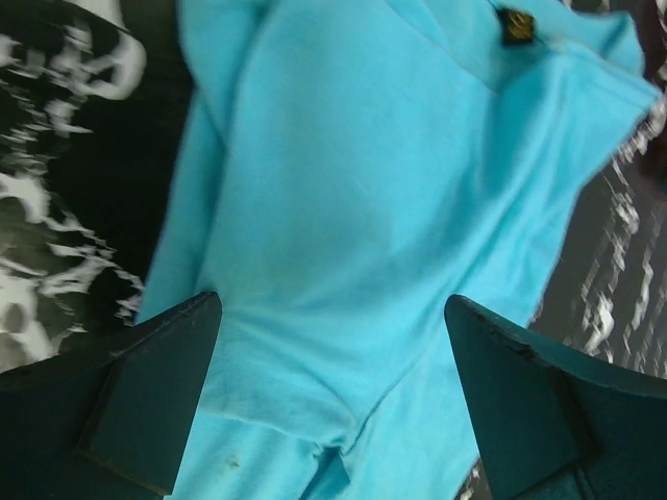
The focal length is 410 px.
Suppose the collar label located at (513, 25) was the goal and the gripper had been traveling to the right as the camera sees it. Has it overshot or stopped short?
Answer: Stopped short
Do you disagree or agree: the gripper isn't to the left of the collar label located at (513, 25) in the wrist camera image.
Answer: Disagree
